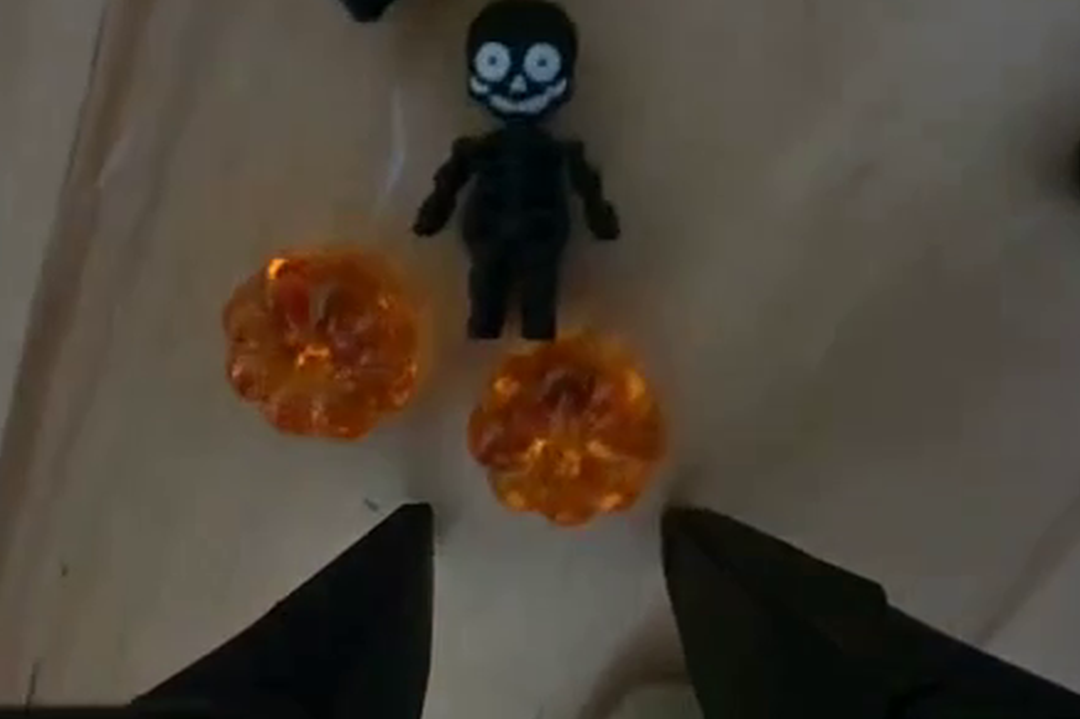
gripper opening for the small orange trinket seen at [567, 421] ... 2.3 cm.
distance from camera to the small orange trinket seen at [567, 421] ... 9.8 cm.
